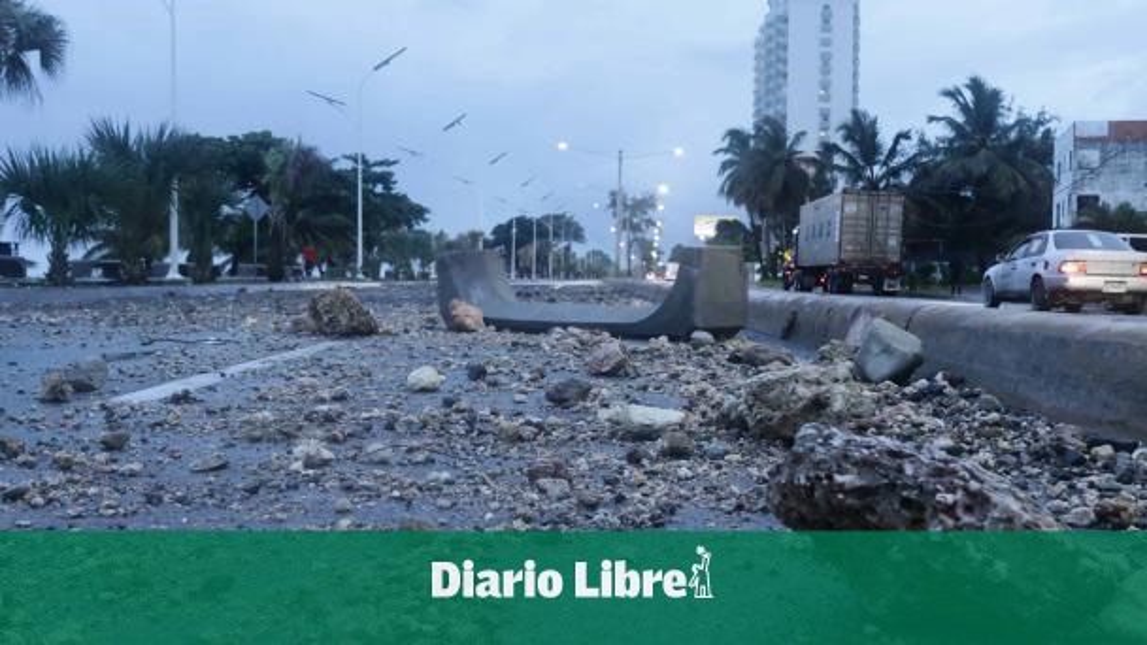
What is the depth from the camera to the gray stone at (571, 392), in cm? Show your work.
Opposite edges: (546, 400), (591, 384)
True size across the line of sight ≈ 28.2 cm
Apparent size = √((591 − 546)² + (400 − 384)²) = 48 px
Focal length ≈ 1170 px
Depth = focal length × true size ÷ apparent size = 1170 × 28.2 ÷ 48 = 687.4 cm
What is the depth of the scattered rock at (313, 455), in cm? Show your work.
Opposite edges: (292, 454), (334, 454)
True size across the line of sight ≈ 17.9 cm
Apparent size = 334 − 292 = 42 px
Depth = focal length × true size ÷ apparent size = 1170 × 17.9 ÷ 42 = 498.6 cm
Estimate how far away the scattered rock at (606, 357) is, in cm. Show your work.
Opposite edges: (585, 360), (629, 360)
True size across the line of sight ≈ 31.9 cm
Apparent size = 629 − 585 = 44 px
Depth = focal length × true size ÷ apparent size = 1170 × 31.9 ÷ 44 = 848.2 cm
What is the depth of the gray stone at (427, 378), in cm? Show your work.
Opposite edges: (405, 378), (444, 378)
True size across the line of sight ≈ 25.0 cm
Apparent size = 444 − 405 = 39 px
Depth = focal length × true size ÷ apparent size = 1170 × 25.0 ÷ 39 = 750.0 cm
